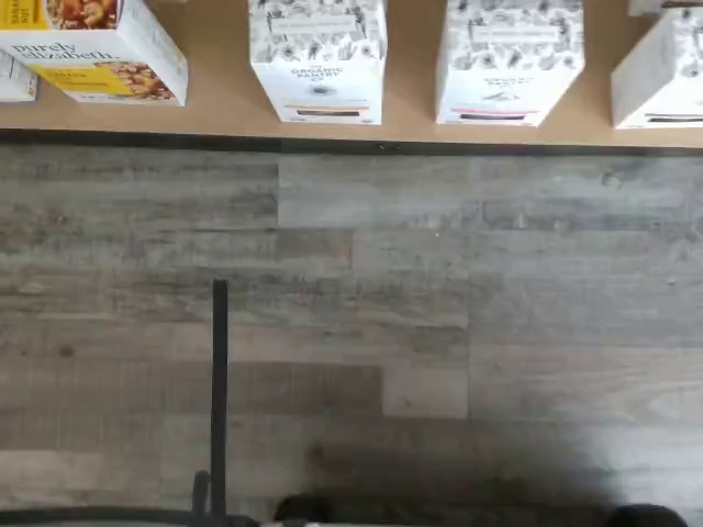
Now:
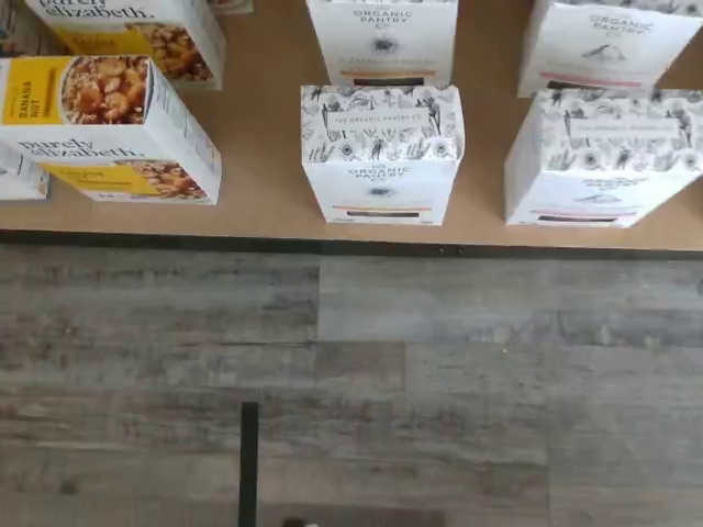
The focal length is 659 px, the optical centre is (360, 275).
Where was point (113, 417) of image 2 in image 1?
[103, 293]
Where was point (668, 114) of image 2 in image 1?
[552, 22]
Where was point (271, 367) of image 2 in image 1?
[238, 250]
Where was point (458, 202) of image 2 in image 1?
[394, 103]
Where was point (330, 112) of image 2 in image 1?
[273, 19]
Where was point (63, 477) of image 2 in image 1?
[61, 342]
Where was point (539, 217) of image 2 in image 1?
[461, 116]
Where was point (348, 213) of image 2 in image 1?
[298, 112]
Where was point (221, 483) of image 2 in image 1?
[197, 347]
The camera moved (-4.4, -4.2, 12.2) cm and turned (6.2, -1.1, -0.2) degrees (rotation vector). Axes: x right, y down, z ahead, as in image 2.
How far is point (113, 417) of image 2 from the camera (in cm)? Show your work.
In image 1: (103, 293)
Lens distortion: small
Corrected for the turn = (103, 293) rotated by (-6.2, 1.1, 0.2) degrees = (115, 364)
Parallax in y = 364 − 417 = -53 px
Pixels from centre = 364 − 275 = 89 px
Depth = (focal length × move down − pixels from centre × move ahead) ÷ parallax = (659 × (-4.2) − 89 × 12.2) ÷ (-53) = (-2767.8 − 1085.8) ÷ (-53) = -3853.6 ÷ (-53) = 72.7 cm
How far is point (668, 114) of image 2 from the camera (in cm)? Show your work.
In image 1: (552, 22)
Lens distortion: small
Corrected for the turn = (552, 22) rotated by (-6.2, 1.1, 0.2) degrees = (560, 100)
Parallax in x = 560 − 668 = -108 px
Pixels from centre = 560 − 360 = 200 px
Depth = (focal length × move right − pixels from centre × move ahead) ÷ parallax = (659 × (-4.4) − 200 × 12.2) ÷ (-108) = (-2899.6 − 2440) ÷ (-108) = -5339.6 ÷ (-108) = 49.4 cm
